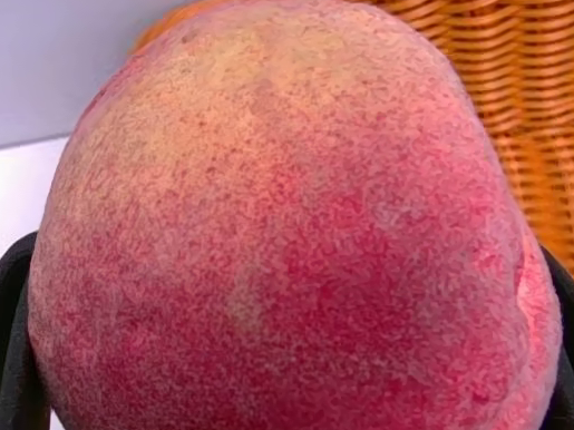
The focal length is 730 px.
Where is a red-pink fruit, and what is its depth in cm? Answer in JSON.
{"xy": [294, 312], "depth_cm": 7.4}
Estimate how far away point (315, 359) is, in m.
0.07
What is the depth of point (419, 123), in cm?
7.9
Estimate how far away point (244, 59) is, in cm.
8.4
